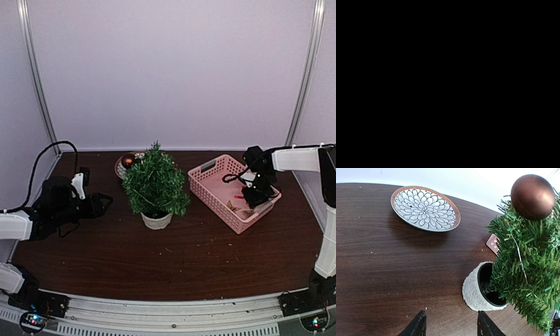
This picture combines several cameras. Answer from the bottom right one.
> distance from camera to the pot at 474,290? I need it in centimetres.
roughly 20.9 centimetres
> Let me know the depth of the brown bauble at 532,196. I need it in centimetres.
roughly 7.5 centimetres
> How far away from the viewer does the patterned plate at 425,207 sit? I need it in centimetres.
roughly 33.0 centimetres
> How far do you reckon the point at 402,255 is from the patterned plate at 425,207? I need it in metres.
roughly 0.176 metres
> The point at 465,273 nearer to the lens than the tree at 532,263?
no
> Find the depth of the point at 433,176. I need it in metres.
roughly 0.402 metres
